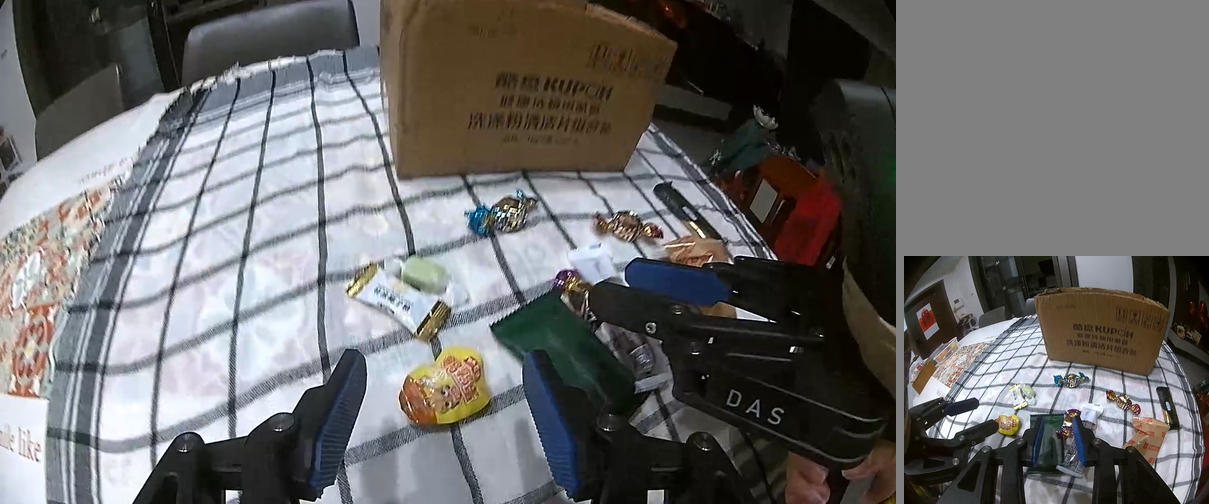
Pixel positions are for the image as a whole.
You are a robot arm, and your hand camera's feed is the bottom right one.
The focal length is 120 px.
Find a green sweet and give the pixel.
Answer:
(1023,395)

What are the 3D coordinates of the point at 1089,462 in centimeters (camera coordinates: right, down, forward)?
(2.1, 4.9, 6.4)

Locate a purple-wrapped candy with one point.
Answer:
(1067, 424)

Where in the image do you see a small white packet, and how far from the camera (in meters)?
[1091,413], 0.159 meters

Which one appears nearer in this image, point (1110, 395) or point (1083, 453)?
point (1083, 453)

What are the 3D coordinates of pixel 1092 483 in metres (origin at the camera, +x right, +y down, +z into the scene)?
(0.044, 0.123, 0.108)

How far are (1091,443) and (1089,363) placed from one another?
19.2cm

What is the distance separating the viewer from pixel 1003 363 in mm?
300

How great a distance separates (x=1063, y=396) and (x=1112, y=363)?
11.8 cm

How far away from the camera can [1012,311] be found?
1.447 meters

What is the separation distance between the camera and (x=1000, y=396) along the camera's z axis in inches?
8.79

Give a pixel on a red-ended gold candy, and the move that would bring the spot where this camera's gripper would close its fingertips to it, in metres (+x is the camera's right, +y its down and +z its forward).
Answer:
[1123, 402], offset (0.099, -0.014, 0.031)

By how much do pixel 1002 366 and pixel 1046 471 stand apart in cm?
27.9

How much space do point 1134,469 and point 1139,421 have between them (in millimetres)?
99

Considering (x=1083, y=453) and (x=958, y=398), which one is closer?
(x=1083, y=453)

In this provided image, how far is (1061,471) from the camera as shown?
0.117 meters

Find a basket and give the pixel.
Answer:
(946, 350)

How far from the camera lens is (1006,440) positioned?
0.163 meters

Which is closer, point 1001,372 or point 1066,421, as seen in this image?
point 1066,421

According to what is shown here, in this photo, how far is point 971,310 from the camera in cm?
133.9

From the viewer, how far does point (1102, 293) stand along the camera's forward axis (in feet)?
0.389

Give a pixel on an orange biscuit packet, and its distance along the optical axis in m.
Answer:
(1147, 437), 0.101 m

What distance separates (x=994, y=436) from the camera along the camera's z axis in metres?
0.168
